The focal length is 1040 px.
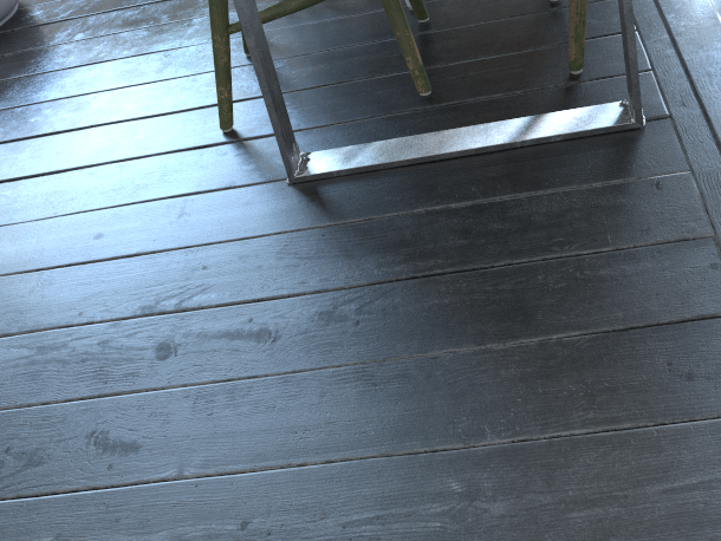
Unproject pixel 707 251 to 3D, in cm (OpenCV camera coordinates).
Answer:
(48, -3, 143)

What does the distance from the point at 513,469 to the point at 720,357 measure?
29cm

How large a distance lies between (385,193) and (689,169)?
19.1 inches

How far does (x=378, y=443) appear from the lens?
127 cm

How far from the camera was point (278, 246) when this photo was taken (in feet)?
5.50

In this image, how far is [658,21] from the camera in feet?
6.59

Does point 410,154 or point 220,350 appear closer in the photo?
point 220,350

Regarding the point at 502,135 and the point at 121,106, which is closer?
the point at 502,135

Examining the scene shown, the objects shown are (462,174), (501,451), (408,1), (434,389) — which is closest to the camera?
(501,451)

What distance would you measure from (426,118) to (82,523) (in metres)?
0.97

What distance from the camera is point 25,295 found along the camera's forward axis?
5.67 feet

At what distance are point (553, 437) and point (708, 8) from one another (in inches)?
45.0

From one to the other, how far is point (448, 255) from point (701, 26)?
783 millimetres

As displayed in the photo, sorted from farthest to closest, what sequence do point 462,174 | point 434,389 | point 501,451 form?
point 462,174 → point 434,389 → point 501,451

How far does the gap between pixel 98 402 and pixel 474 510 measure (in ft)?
1.91

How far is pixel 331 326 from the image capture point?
148 centimetres

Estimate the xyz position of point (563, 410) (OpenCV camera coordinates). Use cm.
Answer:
(24, 17, 125)

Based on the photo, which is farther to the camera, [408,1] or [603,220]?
[408,1]

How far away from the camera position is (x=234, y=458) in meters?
1.31

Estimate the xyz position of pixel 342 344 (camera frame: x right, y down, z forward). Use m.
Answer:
(-0.03, 0.10, 1.44)

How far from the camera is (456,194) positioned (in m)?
1.68

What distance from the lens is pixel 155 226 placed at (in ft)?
5.96

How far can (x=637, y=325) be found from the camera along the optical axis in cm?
134
